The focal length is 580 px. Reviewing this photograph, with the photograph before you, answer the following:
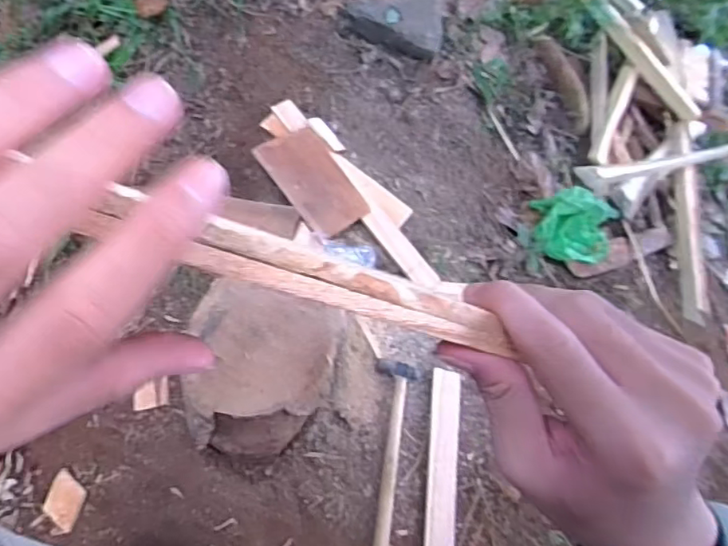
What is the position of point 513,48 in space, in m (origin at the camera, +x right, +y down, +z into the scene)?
(0.313, -0.480, 1.238)

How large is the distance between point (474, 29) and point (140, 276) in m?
1.167

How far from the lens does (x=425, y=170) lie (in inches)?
40.42

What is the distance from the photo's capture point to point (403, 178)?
100.3cm

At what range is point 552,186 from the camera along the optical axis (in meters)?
1.240

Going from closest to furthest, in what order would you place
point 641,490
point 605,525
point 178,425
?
1. point 641,490
2. point 605,525
3. point 178,425

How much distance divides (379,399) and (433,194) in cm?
38.8

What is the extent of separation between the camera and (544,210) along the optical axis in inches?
46.76

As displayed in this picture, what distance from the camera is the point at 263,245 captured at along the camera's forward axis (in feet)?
0.594

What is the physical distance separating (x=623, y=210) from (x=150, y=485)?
1067mm

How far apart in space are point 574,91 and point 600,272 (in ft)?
1.291

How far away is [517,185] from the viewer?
122.5cm

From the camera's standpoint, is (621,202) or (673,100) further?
(673,100)

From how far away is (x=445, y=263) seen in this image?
95.7 centimetres

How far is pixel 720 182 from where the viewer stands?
1.630m

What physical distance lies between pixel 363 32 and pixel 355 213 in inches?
13.97

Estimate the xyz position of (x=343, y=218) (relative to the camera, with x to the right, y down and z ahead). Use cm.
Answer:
(-3.5, -8.7, 91.1)

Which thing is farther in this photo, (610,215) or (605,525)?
(610,215)

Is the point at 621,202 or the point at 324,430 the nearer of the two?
the point at 324,430

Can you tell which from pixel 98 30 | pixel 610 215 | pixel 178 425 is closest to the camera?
pixel 178 425

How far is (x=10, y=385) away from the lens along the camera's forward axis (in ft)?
0.393

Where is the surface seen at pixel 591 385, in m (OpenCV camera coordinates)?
(0.078, 0.038, 0.213)

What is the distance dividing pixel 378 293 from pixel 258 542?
634 millimetres
